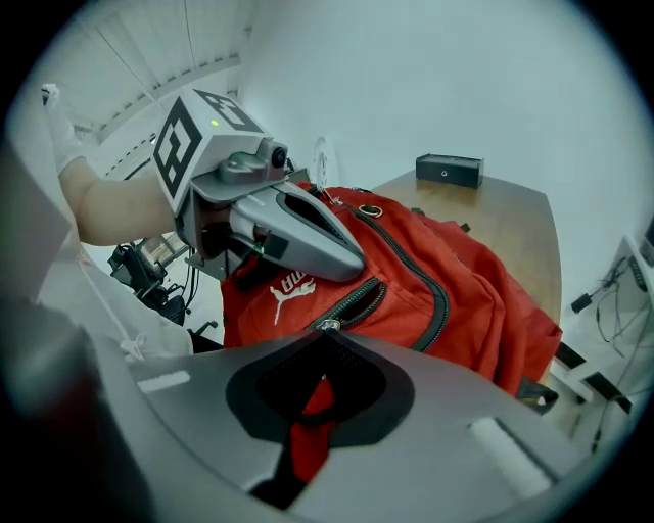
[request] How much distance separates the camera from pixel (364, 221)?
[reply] Depth: 18.8 cm.
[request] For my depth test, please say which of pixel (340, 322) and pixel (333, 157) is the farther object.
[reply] That would be pixel (333, 157).
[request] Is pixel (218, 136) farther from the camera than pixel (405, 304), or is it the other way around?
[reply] Pixel (405, 304), by depth.
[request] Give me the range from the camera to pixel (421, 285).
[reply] Depth: 13.5 cm.
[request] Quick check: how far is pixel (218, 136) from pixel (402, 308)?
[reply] About 19.5 cm, straight-line.
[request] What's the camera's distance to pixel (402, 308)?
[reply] It's 13.2 cm away.
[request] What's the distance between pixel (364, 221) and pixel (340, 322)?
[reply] approx 12.3 cm
